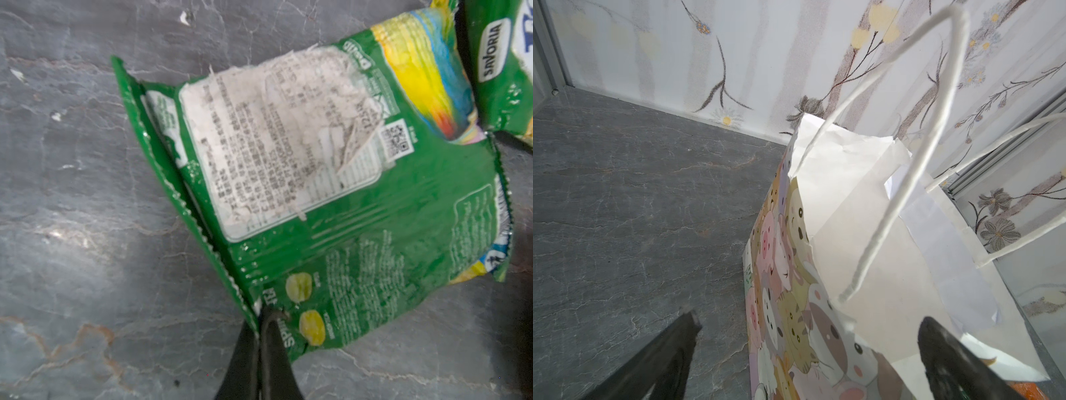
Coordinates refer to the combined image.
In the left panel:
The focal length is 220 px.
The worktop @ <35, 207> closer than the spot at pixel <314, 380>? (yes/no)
Yes

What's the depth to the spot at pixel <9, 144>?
8.5cm

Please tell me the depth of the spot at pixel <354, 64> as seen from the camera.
9.1cm

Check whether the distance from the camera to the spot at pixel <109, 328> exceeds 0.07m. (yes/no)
Yes

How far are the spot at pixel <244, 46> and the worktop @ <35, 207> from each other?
11.0cm

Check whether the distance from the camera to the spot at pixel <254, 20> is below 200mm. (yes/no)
Yes

